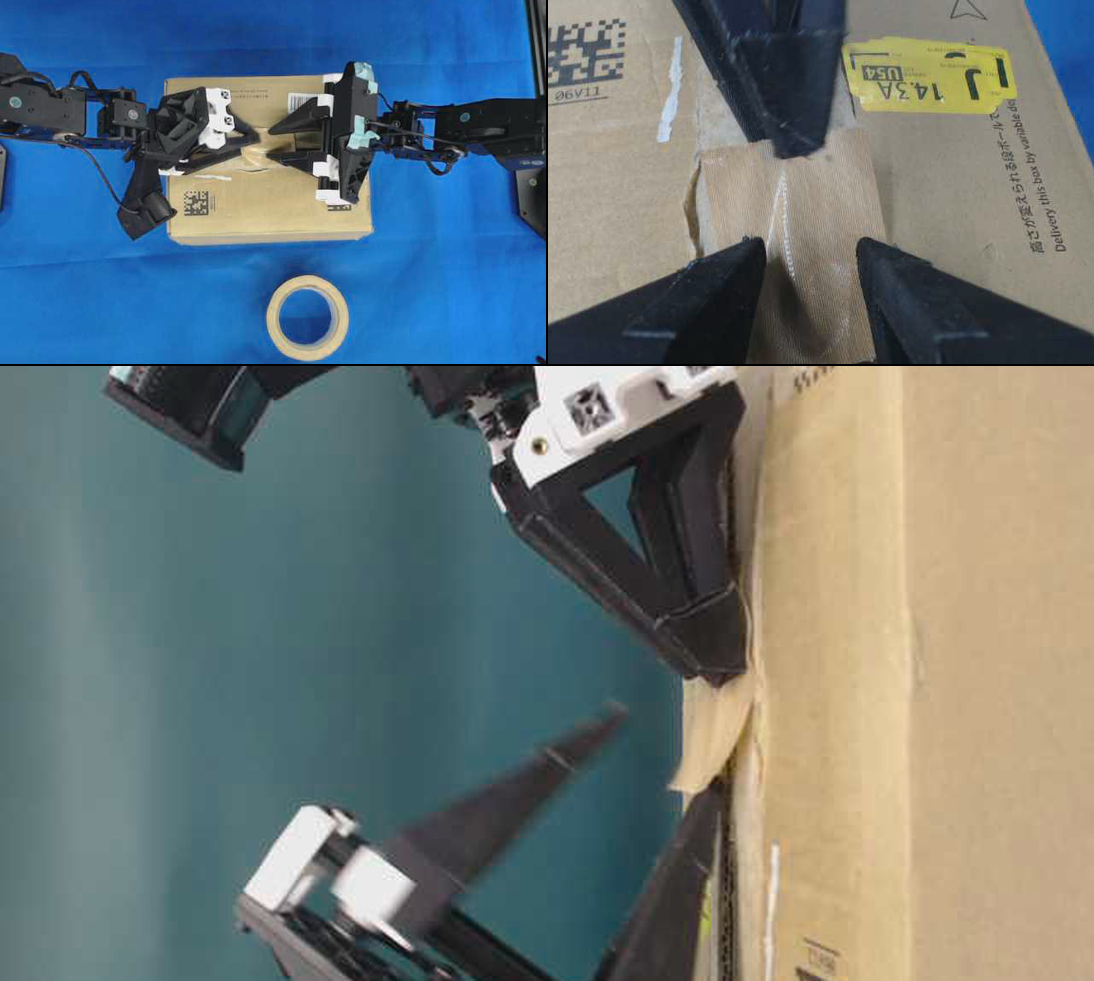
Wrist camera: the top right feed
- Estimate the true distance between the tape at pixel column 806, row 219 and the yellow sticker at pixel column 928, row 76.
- 79 millimeters.
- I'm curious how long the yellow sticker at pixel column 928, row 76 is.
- 57 millimeters.
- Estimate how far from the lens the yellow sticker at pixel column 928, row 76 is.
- 208 millimeters.
